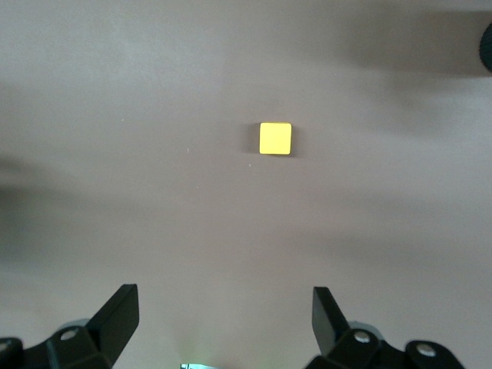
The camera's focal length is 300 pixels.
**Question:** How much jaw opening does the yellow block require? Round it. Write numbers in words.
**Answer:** two inches

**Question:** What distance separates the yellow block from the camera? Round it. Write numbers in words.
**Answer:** nineteen inches

